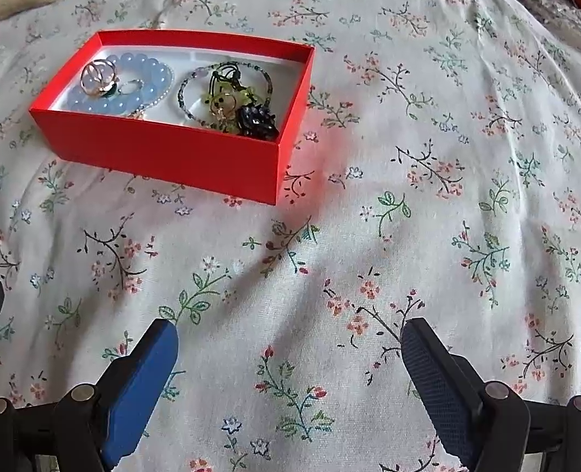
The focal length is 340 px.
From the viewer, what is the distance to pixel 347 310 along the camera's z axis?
173 millimetres

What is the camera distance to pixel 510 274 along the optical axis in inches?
7.25

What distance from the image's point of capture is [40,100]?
0.560ft

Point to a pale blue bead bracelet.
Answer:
(133, 84)

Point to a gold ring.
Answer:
(97, 76)

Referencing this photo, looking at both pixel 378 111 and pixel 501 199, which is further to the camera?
pixel 378 111

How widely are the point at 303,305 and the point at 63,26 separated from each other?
45.8 cm

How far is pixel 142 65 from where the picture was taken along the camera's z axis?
0.204 meters

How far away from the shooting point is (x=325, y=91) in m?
0.250

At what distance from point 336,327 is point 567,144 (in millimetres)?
291

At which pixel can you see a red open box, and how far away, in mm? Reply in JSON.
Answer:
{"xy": [171, 151], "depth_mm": 180}

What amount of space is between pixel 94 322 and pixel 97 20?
36.6 cm

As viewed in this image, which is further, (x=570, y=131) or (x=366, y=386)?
(x=570, y=131)

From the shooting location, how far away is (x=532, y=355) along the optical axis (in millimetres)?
161

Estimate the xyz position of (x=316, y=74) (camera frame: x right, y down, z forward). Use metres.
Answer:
(0.021, -0.135, 0.257)

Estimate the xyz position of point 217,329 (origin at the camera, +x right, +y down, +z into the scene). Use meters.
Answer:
(-0.039, 0.050, 0.171)

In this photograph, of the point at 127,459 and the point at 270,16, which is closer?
the point at 127,459

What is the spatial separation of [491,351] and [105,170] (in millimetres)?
282

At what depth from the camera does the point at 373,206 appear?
19.8cm

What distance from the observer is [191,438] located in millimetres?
144
